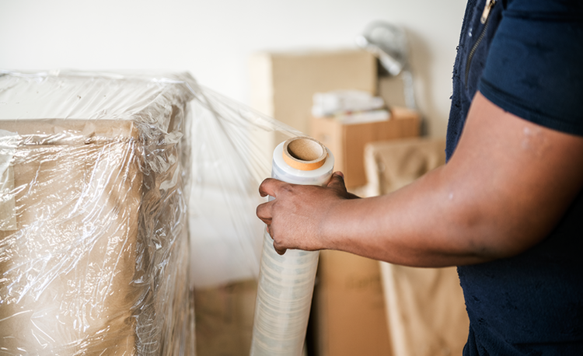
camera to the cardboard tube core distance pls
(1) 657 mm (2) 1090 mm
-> (1) 657 mm
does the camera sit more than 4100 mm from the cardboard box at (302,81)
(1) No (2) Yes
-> (1) No
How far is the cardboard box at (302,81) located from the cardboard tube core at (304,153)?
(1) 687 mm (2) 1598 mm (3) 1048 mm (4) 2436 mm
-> (3) 1048 mm
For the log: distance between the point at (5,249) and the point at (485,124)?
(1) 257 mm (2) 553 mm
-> (2) 553 mm
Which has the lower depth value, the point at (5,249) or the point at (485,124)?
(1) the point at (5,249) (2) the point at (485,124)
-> (2) the point at (485,124)
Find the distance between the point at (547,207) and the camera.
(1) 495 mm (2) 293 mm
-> (1) 495 mm
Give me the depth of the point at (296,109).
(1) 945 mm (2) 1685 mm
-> (2) 1685 mm
